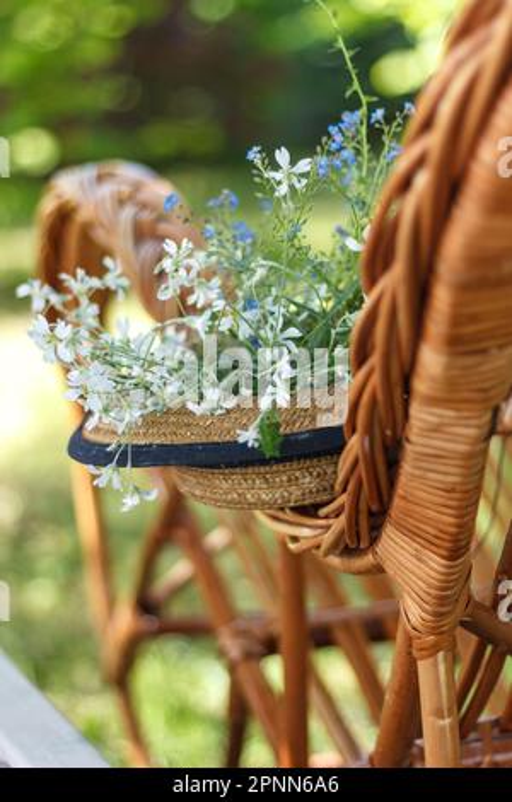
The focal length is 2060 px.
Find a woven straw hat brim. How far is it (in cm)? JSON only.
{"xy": [205, 453], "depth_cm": 168.0}
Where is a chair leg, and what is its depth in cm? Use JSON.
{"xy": [294, 659], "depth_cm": 215.2}
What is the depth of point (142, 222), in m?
2.22
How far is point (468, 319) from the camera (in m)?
1.42
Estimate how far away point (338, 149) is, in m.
1.83
